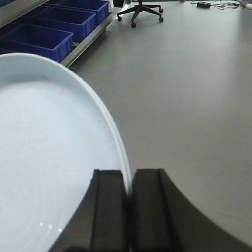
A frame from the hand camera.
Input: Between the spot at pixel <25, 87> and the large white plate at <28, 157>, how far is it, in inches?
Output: 2.0 in
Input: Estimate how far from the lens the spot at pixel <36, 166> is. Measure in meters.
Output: 0.174 m
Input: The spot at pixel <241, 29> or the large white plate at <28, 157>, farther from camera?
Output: the spot at pixel <241, 29>
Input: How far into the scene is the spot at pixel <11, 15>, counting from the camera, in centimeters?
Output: 161.6 cm
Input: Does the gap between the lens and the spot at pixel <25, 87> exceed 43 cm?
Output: no
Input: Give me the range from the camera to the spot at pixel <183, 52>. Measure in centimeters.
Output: 244.1 cm
